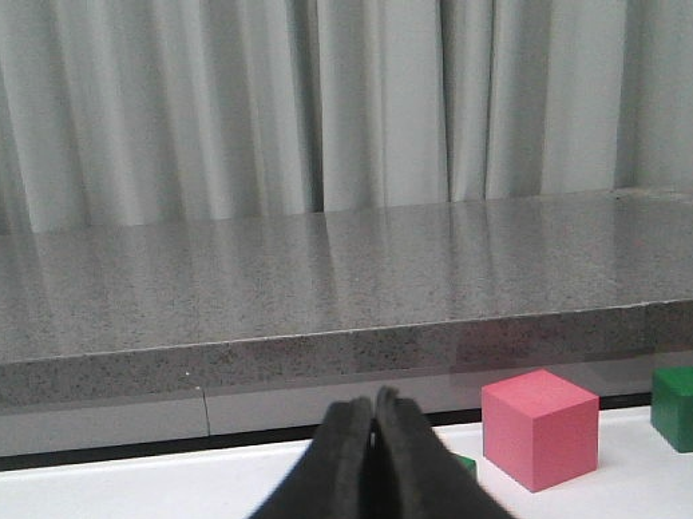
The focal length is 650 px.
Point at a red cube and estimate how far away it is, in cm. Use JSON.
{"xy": [541, 418], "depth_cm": 45.1}
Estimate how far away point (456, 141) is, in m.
1.141
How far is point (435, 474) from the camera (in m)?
0.085
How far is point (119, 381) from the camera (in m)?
0.535
